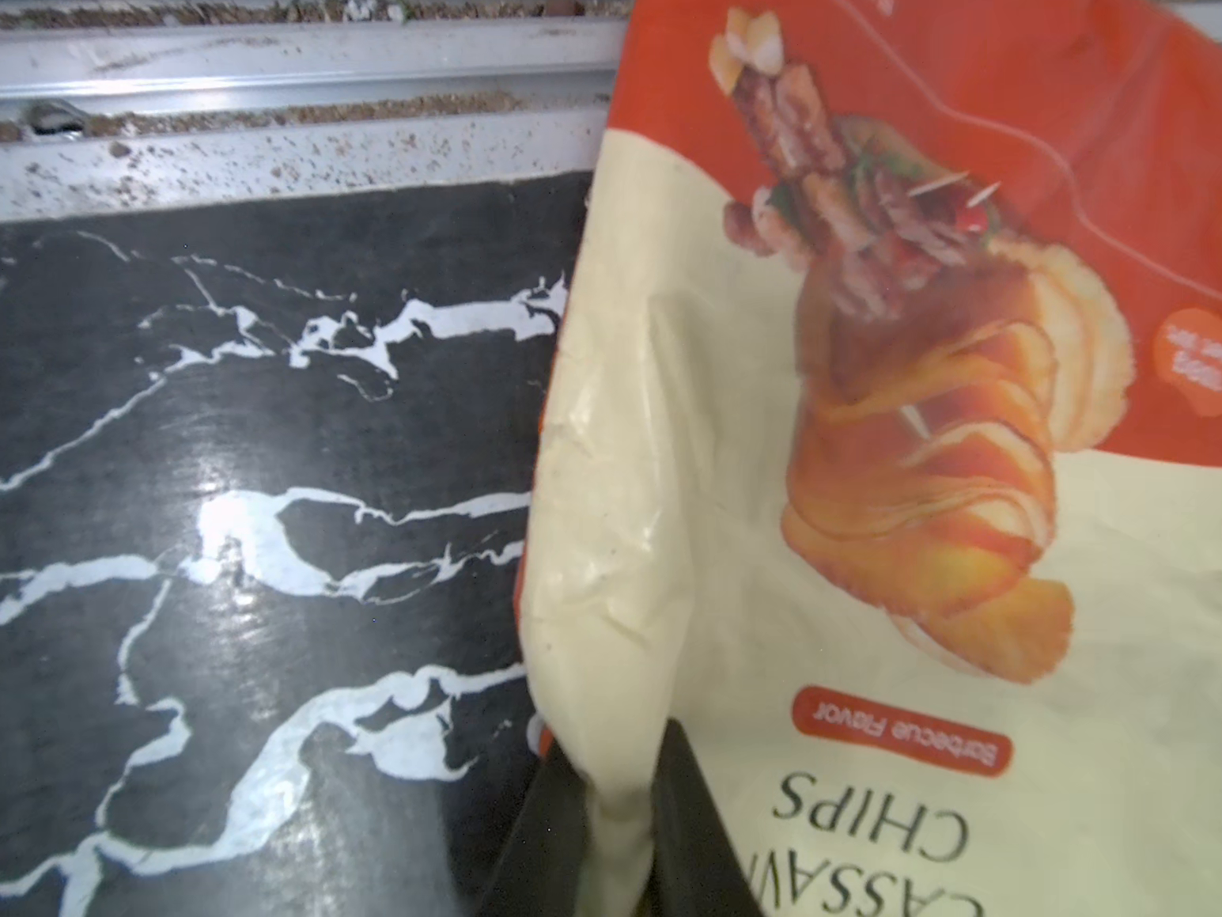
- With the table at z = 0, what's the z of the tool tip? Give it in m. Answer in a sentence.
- The tool tip's height over the table is 0.022 metres.
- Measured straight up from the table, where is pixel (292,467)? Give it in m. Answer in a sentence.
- Relative to the table, the height of pixel (292,467) is 0.000 metres.
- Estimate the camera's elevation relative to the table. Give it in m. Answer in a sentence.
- The lens's height over the table is 0.113 metres.
